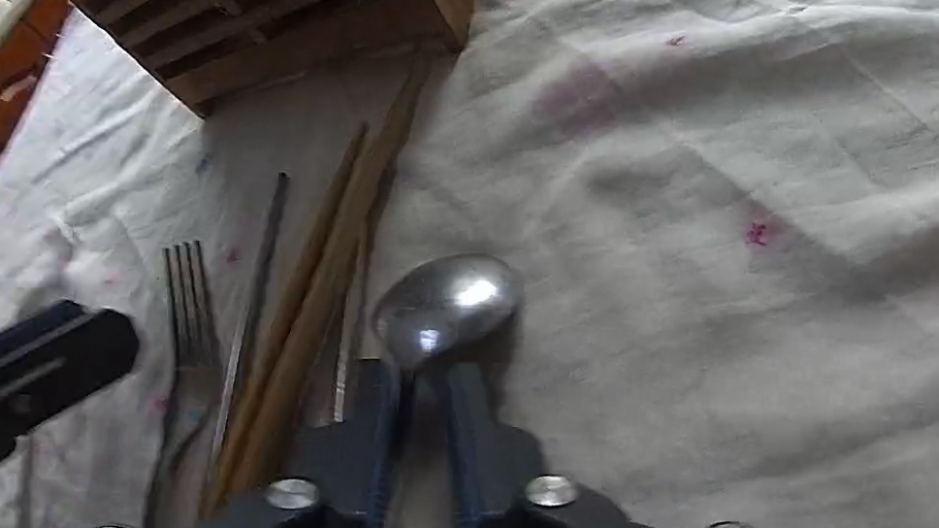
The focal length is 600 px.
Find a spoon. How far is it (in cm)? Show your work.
Position in the image: (445, 304)
Opposite edges: (381, 340), (511, 268)
Size in pixels = sqrt((511 - 381)**2 + (340 - 268)**2) = 149 px
Real size ~ 3.3 cm
Distance from the camera = focal length * real size / size in pixels = 600 * 3.3 / 149 = 13.3 cm
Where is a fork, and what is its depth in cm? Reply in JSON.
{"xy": [192, 321], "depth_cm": 17.1}
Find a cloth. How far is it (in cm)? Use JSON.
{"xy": [806, 107], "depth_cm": 11.1}
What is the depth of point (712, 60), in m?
0.131
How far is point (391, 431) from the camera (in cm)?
10.2
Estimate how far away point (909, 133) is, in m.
0.093
